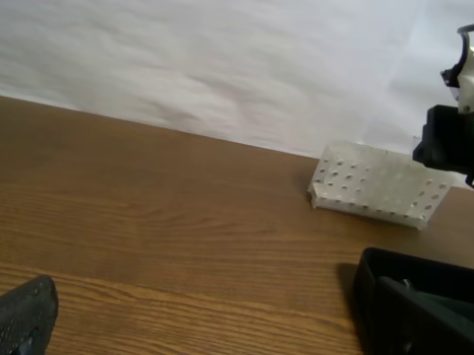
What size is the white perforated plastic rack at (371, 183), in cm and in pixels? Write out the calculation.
True span ≈ 18.3 cm
Edges: (316, 171), (442, 197)
Span in pixels = √((442 - 316)² + (197 - 171)²) = 129 px
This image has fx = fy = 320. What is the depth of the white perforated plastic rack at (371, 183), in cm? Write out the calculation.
Distance from the camera = focal length × true span / span in pixels = 320 × 18.3 / 129 = 45.4 cm
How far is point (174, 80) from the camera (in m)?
0.587
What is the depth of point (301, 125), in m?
0.619
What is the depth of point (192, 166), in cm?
52.4
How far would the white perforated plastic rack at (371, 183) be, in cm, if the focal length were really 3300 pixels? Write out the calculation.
Distance from the camera = focal length × true span / span in pixels = 3300 × 18.3 / 129 = 468.1 cm
